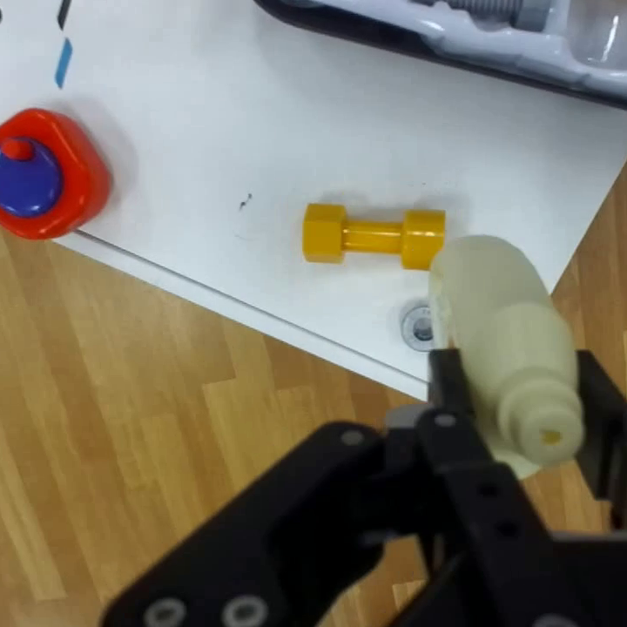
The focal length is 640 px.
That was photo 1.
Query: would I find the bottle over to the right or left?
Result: Right
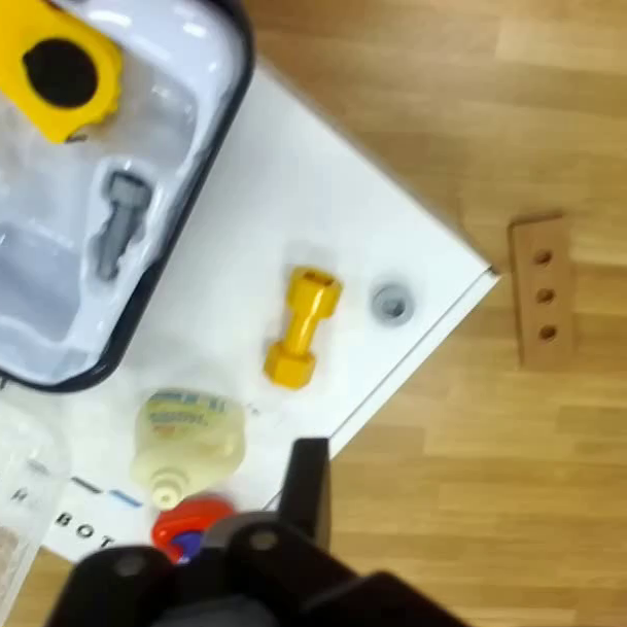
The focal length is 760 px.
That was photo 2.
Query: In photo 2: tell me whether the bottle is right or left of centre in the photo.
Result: Left
